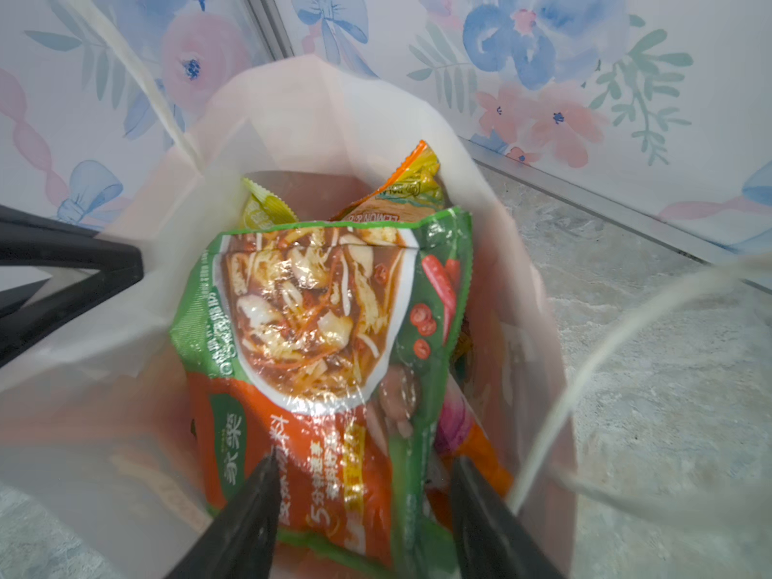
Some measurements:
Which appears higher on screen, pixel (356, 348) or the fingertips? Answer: In the shot, pixel (356, 348) appears higher than the fingertips.
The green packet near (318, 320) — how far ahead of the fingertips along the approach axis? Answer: Measured along the approach axis, the fingertips are short of the green packet by 5.1 cm.
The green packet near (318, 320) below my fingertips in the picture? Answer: No.
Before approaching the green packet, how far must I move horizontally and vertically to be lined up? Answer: Along its own axes, the gripper should go toward the green packet by 1.8 cm to the left and 1.8 cm up.
